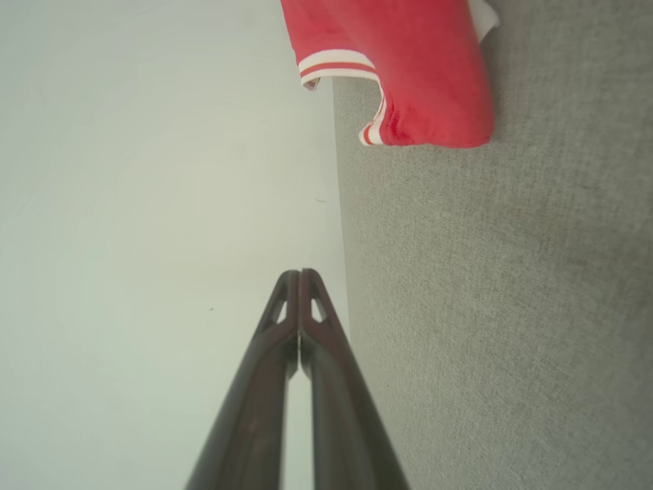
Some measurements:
How far is pixel 572,134 located from pixel 460,167, in cm? Roughly is fine. Use a full sentence. Pixel 460,167 lies at a distance from pixel 572,134 of about 5 centimeters.
Please report the distance between the lens and pixel 134,358. (Unit: cm) Roughly is fine. Use a full sentence. Pixel 134,358 is at a depth of 60 centimeters.
Camera-to-pixel 278,35 range, in cm? Roughly is fine. Use a full sentence. The estimated depth of pixel 278,35 from the camera is 48 centimeters.
